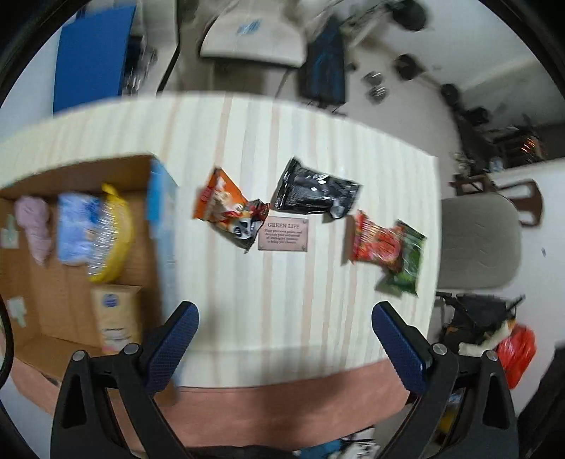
1. Depth reading at the cream pack at column 117, row 317?
(A) 29.6cm
(B) 49.7cm
(C) 17.6cm
(D) 83.5cm
C
2. How far is the orange bag at column 227, row 208 to pixel column 179, row 144?
(A) 11.9cm
(B) 7.6cm
(C) 4.8cm
(D) 3.1cm
A
3. I need to know which is nearer the camera, the green bag at column 405, row 263 or the orange bag at column 227, row 208.
(A) the orange bag
(B) the green bag
A
4. The black bag at column 314, row 192 — depth?
(A) 56.3cm
(B) 29.0cm
B
5. Can you measure the red bag at column 376, row 242 to the yellow bag at column 113, row 236?
(A) 127.9cm
(B) 67.7cm
(C) 241.7cm
(D) 35.8cm
D
6. Of the red bag at column 376, row 242 and the yellow bag at column 113, row 236, which one is farther from the camera?
(A) the yellow bag
(B) the red bag
B
7. What distance is pixel column 307, row 219 from the camera at?
(A) 30.2cm
(B) 15.3cm
A
